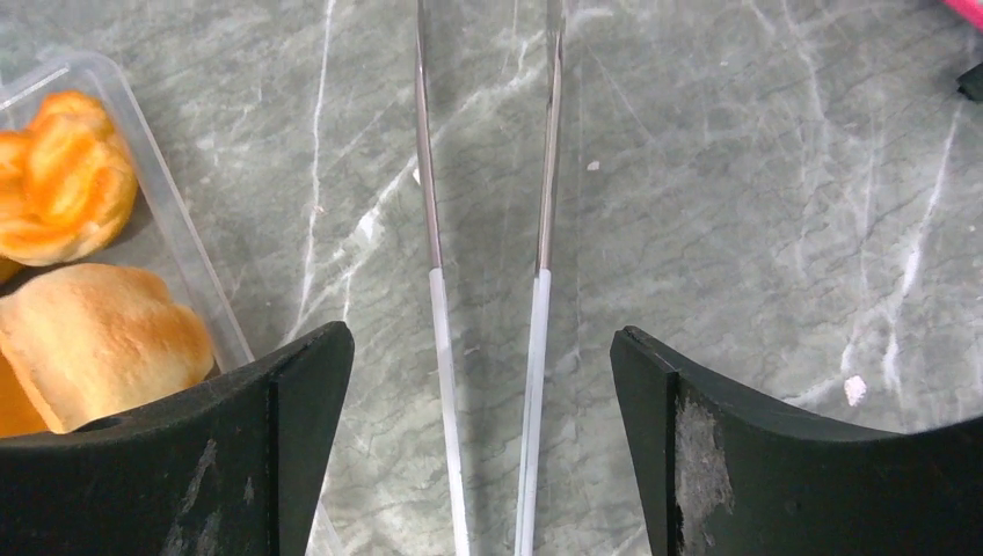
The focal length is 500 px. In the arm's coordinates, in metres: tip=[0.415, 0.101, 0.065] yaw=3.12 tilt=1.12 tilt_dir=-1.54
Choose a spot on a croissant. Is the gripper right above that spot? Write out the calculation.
Croissant: at (103, 344)
Going straight down, the gripper lands at: (502, 356)
Gap right in the image: about -0.115 m
Gap up in the image: about -0.001 m
Image right, in the arm's axes = (cos(yaw), sin(yaw)) = (cos(3.12), sin(3.12)) = (-1.000, 0.022)
Image up, in the arm's axes = (-sin(yaw), cos(yaw)) = (-0.022, -1.000)
Move = gap right * image right + gap up * image up = -0.115 * (-1.000, 0.022) + (-0.001) * (-0.022, -1.000) = (0.115, -0.002) m
Goal = tip + move = (0.415, 0.101) + (0.115, -0.002) = (0.530, 0.099) m
Distance to move = sqrt(0.115^2 + (-0.002)^2) = 0.115 m
Lined up (within 0.02 m)? 0.115 >= 0.02, so no
